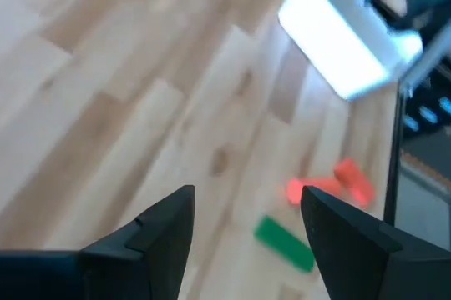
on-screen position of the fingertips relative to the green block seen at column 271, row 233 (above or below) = above
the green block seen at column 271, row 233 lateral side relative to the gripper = right
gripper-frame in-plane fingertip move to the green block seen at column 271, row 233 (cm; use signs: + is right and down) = (3.7, 13.1)
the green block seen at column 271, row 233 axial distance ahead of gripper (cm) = 15.3
